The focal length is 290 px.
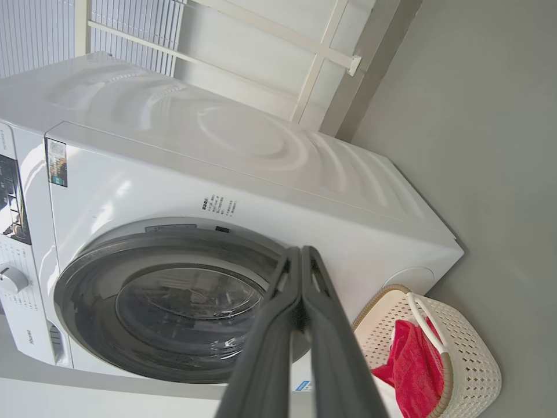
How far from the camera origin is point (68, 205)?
0.408m

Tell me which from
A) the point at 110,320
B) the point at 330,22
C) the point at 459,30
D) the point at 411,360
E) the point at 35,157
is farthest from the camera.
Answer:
the point at 330,22

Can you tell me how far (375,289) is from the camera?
1.737 ft

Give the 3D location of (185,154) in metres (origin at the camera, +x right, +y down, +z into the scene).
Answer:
(-0.138, -0.081, 0.430)

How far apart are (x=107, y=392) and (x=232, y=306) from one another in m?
1.474

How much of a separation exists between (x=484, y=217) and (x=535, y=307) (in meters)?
0.167

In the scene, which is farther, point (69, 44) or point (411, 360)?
point (69, 44)

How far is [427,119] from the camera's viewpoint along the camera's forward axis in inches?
27.99

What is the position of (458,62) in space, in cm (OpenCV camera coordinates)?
(41.8, -34.0, 64.1)

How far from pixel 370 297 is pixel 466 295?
16.7 centimetres

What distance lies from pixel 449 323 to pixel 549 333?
0.399ft

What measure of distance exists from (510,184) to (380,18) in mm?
807

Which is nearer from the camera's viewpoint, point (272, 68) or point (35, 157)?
point (35, 157)

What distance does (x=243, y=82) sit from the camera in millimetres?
1164

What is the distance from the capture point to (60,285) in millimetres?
433

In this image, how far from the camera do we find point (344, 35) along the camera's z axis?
1.121 meters

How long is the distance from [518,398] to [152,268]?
21.98 inches

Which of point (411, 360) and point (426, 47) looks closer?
point (411, 360)

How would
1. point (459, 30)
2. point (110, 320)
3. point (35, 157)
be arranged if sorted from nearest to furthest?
point (35, 157) < point (110, 320) < point (459, 30)

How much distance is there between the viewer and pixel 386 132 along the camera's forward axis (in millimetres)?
888

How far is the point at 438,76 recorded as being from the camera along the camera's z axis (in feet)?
2.310

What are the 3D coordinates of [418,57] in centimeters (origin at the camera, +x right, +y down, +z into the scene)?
(40.8, -44.4, 81.4)

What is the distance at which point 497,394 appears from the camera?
0.372 m
